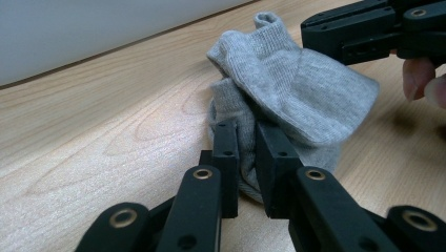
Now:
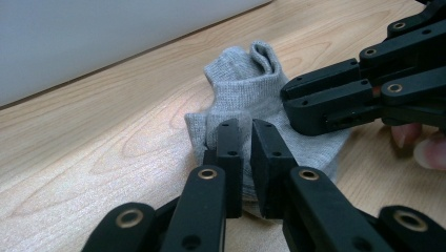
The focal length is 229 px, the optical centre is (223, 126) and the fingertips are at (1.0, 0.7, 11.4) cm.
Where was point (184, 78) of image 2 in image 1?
[195, 63]
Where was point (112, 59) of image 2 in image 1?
[119, 41]
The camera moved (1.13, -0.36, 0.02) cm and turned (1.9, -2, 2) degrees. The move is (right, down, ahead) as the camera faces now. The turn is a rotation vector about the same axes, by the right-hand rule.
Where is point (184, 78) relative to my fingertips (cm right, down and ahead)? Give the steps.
In image 1: (195, 63)
Lens distortion: small
With the camera's turn undone = (195, 63) rotated by (-1.9, 2, -2) degrees = (201, 72)
Parallax in x = 201 - 184 = 17 px
Pixels from centre = 201 - 223 = -22 px
Depth = (focal length * move right - pixels from centre * move ahead) / parallax = (229 * 1.13 - (-22) * 0.02) / 17 = (258.77 - (-0.44)) / 17 = 259.21 / 17 = 15.2 cm
Right of the camera = (x - centre x) * depth / focal length = (184 - 223) * 15.2 / 229 = -2.6 cm
Down from the camera = (y - centre y) * depth / focal length = (78 - 126) * 15.2 / 229 = -3.2 cm
From the fingertips = (right, down, depth) - fingertips = (-2.6, -3.2, 15.2) - (1.0, 0.7, 11.4) = (-3.6, -3.9, 3.8) cm
Between the fingers? no
